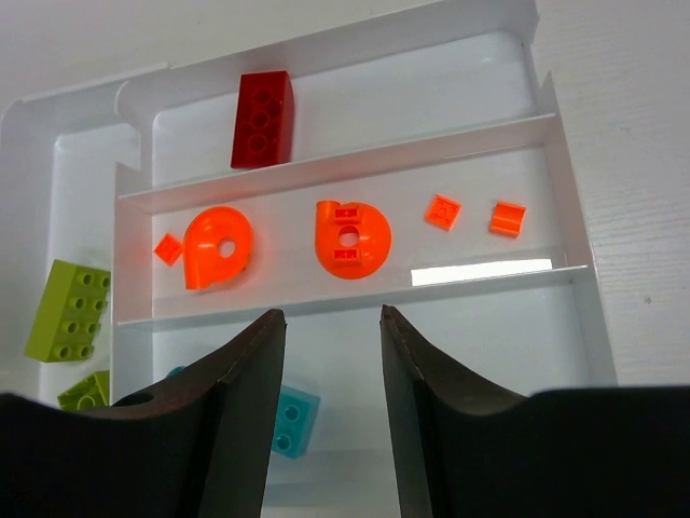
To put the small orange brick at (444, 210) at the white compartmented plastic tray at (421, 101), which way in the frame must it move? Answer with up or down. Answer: up
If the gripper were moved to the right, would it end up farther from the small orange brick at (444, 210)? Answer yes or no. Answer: No.
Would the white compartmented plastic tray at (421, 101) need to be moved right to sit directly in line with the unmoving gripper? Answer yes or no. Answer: No.
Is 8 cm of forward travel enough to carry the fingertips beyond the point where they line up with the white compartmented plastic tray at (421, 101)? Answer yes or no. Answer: No.
